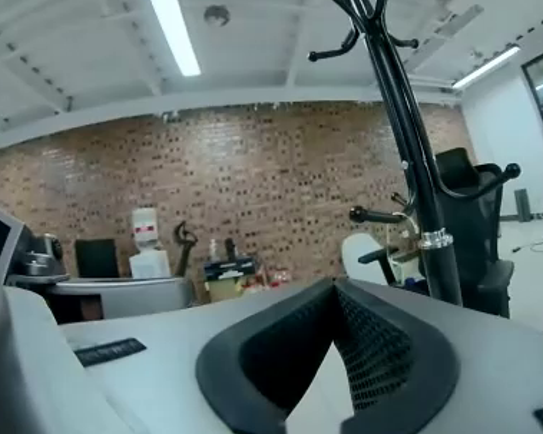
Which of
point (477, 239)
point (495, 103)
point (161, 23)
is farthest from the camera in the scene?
point (495, 103)

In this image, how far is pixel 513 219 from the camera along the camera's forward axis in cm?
417.4

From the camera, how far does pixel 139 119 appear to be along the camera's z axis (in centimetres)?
451.1

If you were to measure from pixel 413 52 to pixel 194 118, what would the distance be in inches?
219.35

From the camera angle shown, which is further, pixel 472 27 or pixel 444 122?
pixel 444 122

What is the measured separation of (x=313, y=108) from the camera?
15.439 ft

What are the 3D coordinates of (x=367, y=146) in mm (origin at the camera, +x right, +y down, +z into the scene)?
(2349, -1712, 4785)

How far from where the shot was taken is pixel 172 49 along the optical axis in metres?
2.77

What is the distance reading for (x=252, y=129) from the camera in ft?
15.06

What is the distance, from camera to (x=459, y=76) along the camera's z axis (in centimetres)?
417.8

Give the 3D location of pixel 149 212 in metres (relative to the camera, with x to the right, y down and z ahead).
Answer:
(-2.284, -0.014, 4.051)

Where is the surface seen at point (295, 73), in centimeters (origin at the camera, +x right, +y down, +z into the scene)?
(41.0, -317.1, 415.0)

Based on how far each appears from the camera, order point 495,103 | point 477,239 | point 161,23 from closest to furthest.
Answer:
point 477,239 < point 161,23 < point 495,103

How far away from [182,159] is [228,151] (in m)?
0.98

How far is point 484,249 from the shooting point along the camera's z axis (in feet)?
3.94

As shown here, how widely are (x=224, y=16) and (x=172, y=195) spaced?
3369 mm

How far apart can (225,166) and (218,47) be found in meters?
2.48

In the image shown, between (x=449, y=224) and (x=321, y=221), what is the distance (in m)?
3.16

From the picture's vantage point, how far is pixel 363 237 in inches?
172.12

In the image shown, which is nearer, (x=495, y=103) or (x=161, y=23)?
(x=161, y=23)

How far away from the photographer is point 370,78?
474.0 centimetres

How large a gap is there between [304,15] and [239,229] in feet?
13.43

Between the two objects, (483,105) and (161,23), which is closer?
(161,23)
